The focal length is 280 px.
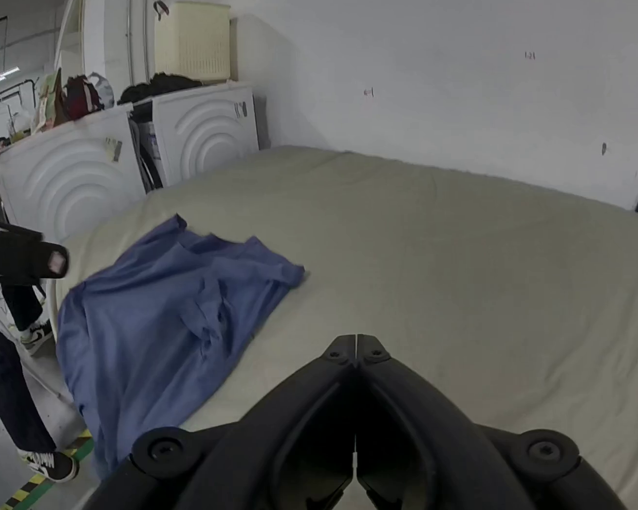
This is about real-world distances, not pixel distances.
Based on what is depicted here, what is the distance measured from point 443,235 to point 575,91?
31.63 inches

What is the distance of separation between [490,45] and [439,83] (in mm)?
256

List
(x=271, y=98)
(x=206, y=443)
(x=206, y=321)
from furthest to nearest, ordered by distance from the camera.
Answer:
(x=271, y=98), (x=206, y=321), (x=206, y=443)

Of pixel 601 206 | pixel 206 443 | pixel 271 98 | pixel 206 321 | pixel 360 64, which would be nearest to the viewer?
pixel 206 443

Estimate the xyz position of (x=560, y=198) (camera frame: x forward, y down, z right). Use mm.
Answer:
(628, -159, 758)

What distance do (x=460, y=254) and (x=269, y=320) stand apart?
35.1cm

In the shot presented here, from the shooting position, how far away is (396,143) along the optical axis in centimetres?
107.7

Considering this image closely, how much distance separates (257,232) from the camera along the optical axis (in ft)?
1.958

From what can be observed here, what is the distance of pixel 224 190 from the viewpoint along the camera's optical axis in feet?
2.725

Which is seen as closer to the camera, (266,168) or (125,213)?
(125,213)

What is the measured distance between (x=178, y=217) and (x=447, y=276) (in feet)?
1.948

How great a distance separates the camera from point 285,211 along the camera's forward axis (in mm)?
668

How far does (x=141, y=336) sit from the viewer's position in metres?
0.364

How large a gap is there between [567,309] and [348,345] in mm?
426

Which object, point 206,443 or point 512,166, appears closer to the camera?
point 206,443

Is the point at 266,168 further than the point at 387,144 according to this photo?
No

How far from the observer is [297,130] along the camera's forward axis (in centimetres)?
134.8

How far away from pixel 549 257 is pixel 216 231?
2.352 feet

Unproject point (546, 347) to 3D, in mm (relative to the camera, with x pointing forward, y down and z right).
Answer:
(271, 136, 294)

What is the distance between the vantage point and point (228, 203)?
738mm

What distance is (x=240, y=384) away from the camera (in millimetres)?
308

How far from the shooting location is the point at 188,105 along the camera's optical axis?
97.2cm

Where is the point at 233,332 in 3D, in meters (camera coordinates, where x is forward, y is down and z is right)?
(0.362, 0.106, -0.118)
